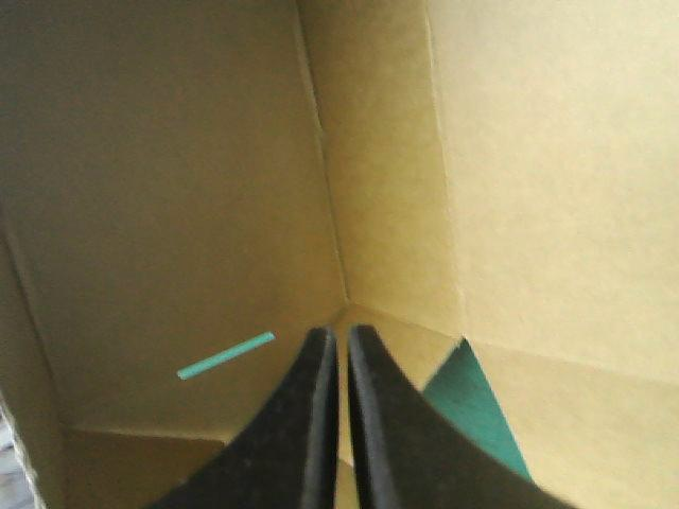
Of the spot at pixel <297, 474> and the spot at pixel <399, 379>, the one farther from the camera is the spot at pixel <399, 379>.
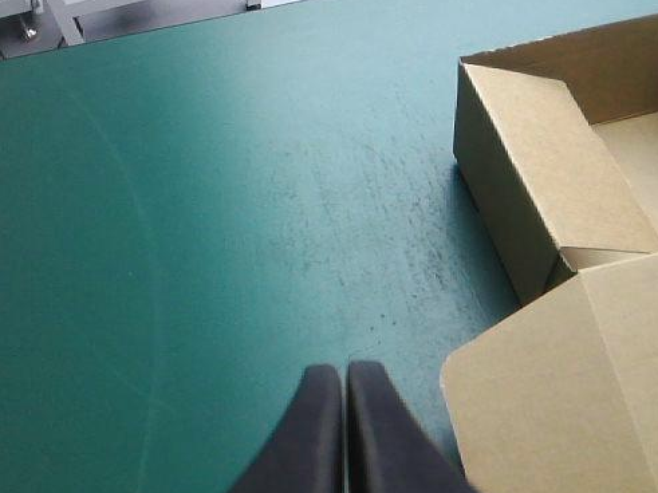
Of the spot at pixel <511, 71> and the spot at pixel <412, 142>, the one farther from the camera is the spot at pixel <412, 142>.
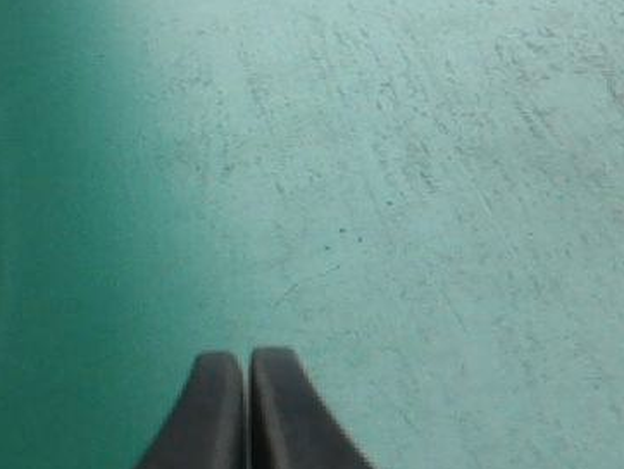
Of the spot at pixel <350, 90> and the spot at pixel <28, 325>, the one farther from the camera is the spot at pixel <350, 90>.
